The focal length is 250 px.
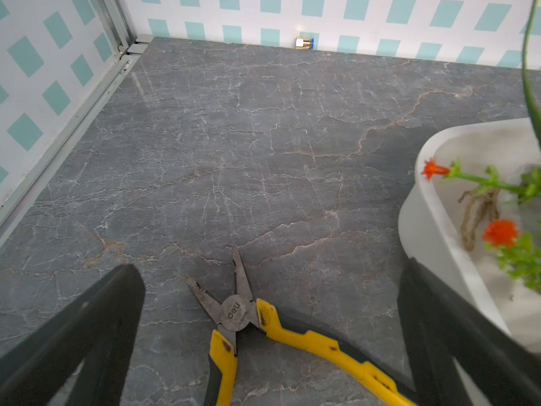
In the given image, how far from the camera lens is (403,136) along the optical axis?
31.6 cm

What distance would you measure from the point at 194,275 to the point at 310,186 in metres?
0.14

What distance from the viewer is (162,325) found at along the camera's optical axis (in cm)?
17.8

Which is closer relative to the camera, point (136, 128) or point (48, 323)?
point (48, 323)

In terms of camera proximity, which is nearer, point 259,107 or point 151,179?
point 151,179

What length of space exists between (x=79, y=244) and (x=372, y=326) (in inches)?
9.85

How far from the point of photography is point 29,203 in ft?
0.87

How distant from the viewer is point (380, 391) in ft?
0.51

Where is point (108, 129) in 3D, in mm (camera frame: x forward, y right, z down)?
(332, -215, -92)

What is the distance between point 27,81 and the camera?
277 millimetres

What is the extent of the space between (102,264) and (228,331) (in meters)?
0.12

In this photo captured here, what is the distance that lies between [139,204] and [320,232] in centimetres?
17.8

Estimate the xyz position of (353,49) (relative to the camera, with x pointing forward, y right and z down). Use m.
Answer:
(0.400, 0.132, -0.230)

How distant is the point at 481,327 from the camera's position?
64 mm

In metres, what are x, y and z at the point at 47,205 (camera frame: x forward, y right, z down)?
(0.261, -0.232, 0.003)

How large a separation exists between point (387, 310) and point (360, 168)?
0.14 m

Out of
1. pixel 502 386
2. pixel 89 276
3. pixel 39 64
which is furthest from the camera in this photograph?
pixel 39 64

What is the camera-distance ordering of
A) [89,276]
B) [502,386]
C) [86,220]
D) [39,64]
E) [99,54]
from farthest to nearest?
[99,54] → [39,64] → [86,220] → [89,276] → [502,386]

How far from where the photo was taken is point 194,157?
290mm

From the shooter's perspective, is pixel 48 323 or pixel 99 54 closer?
pixel 48 323

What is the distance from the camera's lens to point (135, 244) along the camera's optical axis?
0.22m

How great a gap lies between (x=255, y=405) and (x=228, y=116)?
290 mm

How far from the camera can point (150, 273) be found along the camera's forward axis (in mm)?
203
